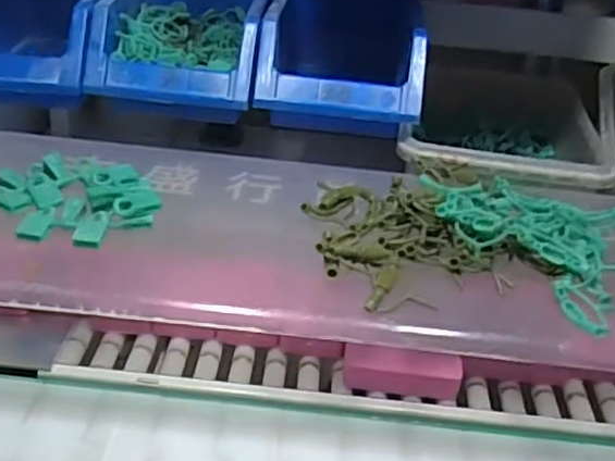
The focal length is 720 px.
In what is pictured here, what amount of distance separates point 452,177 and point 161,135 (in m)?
0.369

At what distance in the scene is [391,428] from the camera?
1.476 ft

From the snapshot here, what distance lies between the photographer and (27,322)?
1.721 ft

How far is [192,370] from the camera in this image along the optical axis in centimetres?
49.5

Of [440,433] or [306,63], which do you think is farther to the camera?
[306,63]

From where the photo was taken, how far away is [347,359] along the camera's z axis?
0.486 meters

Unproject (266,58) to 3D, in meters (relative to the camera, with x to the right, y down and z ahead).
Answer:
(-0.030, -0.127, 0.527)

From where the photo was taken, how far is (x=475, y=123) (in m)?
0.698

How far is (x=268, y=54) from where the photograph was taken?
0.527 m

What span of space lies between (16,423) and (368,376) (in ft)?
0.722

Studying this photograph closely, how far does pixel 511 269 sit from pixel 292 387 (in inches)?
6.63

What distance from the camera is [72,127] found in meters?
0.764

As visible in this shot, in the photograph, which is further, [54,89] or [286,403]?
[54,89]

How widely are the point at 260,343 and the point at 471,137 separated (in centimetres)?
30.8

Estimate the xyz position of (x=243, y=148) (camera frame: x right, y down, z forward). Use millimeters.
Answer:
(-71, -91, 795)

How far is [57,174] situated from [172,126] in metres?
0.307

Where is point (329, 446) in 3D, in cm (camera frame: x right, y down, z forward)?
(1.3, 13.0, 43.4)

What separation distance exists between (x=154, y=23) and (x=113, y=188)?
213 millimetres

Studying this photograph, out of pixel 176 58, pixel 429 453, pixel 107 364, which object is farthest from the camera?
pixel 176 58

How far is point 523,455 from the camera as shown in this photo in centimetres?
44.0

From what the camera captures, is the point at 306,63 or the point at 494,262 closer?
the point at 494,262

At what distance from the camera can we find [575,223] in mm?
456

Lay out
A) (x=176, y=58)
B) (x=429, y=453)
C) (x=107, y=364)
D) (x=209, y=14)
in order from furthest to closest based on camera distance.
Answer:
(x=209, y=14) > (x=176, y=58) > (x=107, y=364) > (x=429, y=453)
